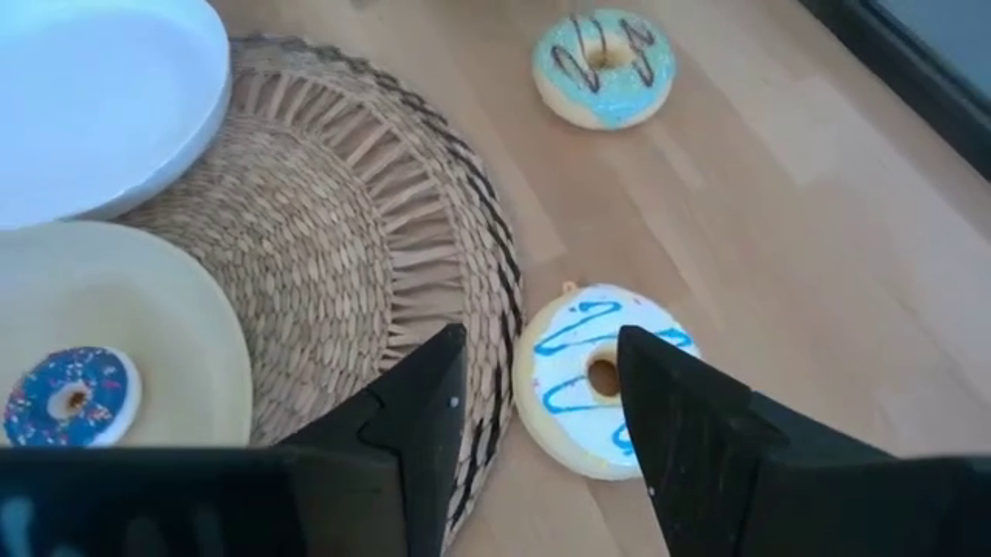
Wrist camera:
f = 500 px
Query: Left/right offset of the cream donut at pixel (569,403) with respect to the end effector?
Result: right 1.9 centimetres
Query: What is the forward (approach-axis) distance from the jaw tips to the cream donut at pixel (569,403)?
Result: around 7.9 centimetres
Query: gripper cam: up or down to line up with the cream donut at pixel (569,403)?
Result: down
